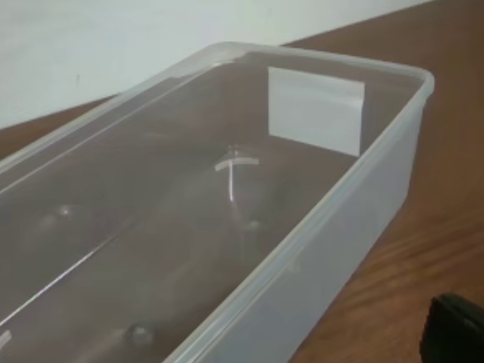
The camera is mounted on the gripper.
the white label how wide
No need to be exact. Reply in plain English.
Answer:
The real width of the white label is roughly 8 centimetres.
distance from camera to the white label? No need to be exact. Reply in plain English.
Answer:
The camera sees the white label at a depth of 42 centimetres.
